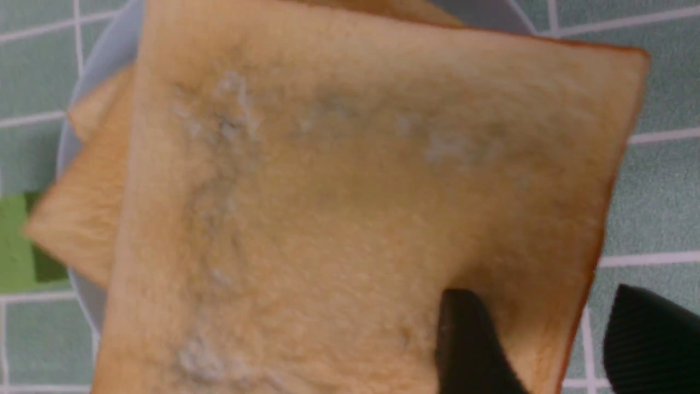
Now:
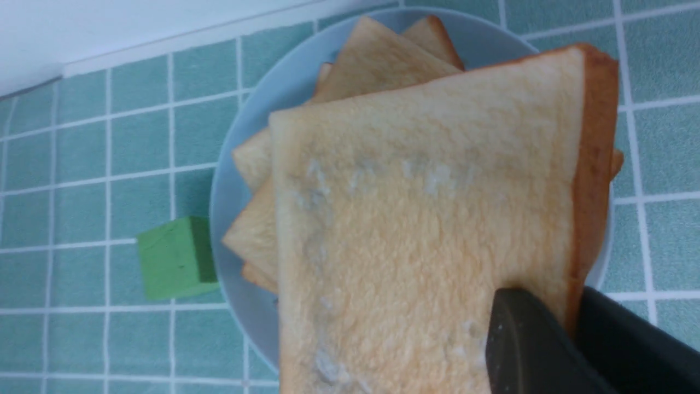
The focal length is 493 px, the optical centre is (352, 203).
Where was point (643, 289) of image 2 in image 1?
hidden
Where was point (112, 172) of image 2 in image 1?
out of view
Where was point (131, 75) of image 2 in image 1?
out of view
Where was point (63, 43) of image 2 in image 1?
out of view
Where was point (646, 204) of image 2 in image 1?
hidden
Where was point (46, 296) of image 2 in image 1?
out of view
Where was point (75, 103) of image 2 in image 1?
out of view
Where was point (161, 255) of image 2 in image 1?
out of view
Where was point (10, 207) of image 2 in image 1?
out of view
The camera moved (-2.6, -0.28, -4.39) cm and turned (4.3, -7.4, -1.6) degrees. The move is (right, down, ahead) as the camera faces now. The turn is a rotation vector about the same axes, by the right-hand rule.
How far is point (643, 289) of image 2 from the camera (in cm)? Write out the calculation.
In image 1: hidden, so can't triangulate
Estimated depth ~ 19.7 cm
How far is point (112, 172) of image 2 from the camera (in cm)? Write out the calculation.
In image 1: out of view, so can't triangulate
Estimated depth ~ 31.0 cm
